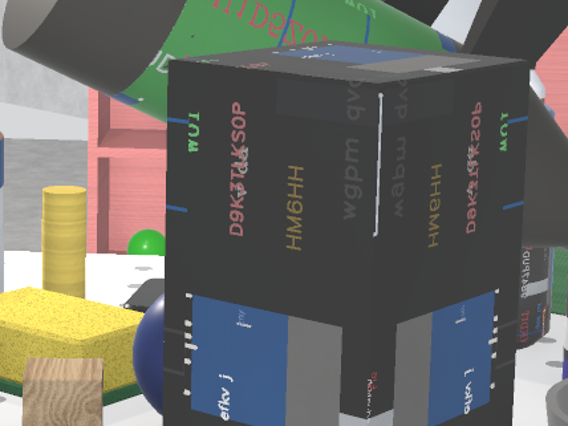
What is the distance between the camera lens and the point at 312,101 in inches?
18.23

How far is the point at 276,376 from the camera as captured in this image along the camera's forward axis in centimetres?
48.3

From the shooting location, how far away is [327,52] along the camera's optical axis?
1.693 feet

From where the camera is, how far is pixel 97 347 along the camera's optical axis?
819 millimetres

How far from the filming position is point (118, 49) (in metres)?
0.617

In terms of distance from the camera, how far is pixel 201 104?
48.5 centimetres

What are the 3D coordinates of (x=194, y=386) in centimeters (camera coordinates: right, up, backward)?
(-2.5, -4.8, -50.1)

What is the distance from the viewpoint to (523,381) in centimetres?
89.1

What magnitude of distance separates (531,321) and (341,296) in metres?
0.488

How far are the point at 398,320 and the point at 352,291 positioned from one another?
17mm

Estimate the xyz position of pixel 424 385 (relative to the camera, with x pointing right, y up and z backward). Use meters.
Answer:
(0.037, -0.046, -0.488)

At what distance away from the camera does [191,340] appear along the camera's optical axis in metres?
0.499
